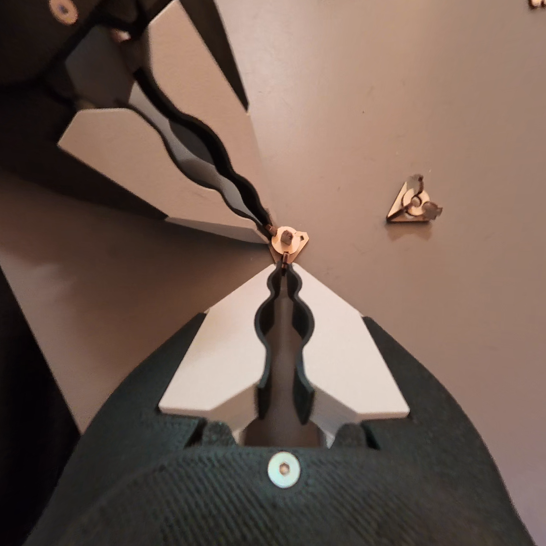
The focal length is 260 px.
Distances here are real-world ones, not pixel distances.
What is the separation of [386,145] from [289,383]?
171 millimetres

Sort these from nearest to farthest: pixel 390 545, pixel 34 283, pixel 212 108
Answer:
pixel 390 545
pixel 212 108
pixel 34 283

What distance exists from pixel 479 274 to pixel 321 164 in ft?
0.43

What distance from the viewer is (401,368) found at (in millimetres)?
71

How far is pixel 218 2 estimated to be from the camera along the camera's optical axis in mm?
184

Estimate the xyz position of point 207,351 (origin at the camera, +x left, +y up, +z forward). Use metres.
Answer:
(0.019, -0.024, 0.080)

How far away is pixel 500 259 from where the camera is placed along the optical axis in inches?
6.82

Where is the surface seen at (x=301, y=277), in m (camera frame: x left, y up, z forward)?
(-0.013, -0.002, 0.118)

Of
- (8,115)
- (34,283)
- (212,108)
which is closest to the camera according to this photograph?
(8,115)

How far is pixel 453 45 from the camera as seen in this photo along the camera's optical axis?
18.4 centimetres

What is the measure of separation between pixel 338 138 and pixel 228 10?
0.357 feet

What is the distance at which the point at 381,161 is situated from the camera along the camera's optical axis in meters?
0.18

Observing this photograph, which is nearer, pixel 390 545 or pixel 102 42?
pixel 390 545

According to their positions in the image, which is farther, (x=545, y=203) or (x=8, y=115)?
(x=545, y=203)

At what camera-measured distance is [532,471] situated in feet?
0.53

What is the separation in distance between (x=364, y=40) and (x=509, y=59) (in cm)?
10.3

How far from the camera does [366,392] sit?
0.07 metres

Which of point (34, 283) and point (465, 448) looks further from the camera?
point (34, 283)

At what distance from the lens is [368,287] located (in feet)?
0.56

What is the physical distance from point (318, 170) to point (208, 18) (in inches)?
3.74

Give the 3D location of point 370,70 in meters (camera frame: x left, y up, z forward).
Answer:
(-0.067, 0.136, 0.182)

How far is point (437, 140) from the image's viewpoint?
17.9 centimetres

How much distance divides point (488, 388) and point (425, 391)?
15.4 cm
